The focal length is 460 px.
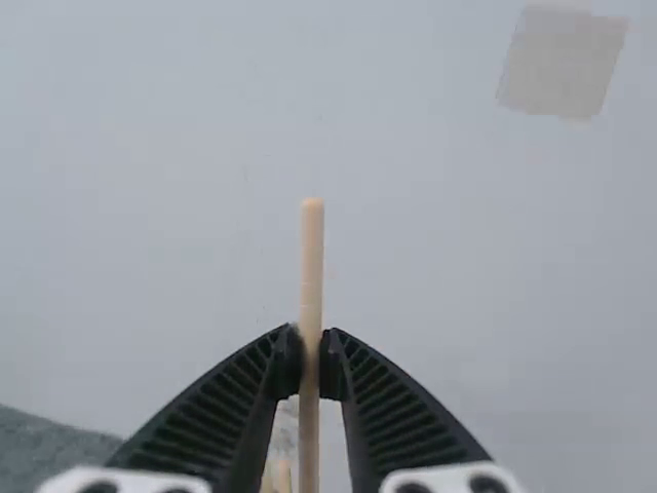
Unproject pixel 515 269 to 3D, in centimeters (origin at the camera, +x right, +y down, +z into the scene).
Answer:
(11.3, 1.4, 29.4)

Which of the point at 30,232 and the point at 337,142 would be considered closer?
the point at 337,142

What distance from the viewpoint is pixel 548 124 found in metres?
0.28

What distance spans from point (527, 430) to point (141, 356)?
11.92 inches

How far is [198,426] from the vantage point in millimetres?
86

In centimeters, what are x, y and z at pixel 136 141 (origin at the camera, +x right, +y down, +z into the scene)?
(-14.4, -7.6, 33.2)

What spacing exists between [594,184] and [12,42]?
1.360 feet

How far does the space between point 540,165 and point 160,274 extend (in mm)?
278

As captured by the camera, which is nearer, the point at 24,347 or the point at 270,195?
the point at 270,195

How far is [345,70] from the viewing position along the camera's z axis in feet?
0.96

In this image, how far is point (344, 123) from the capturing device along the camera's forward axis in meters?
0.30

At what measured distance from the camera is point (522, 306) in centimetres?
30.0

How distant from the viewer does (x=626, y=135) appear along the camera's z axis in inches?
10.63

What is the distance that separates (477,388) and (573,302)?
8.6 centimetres

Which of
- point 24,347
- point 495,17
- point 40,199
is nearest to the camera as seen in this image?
point 495,17

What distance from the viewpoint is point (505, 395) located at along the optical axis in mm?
320

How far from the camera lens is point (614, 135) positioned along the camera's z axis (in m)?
0.27

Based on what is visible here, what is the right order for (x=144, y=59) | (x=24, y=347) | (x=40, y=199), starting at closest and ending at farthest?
(x=144, y=59)
(x=40, y=199)
(x=24, y=347)

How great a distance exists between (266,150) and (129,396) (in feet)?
0.82

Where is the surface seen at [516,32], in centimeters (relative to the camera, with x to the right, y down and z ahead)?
(10.4, -12.5, 27.0)

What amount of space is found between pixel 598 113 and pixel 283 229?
207mm

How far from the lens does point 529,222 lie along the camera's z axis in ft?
0.94
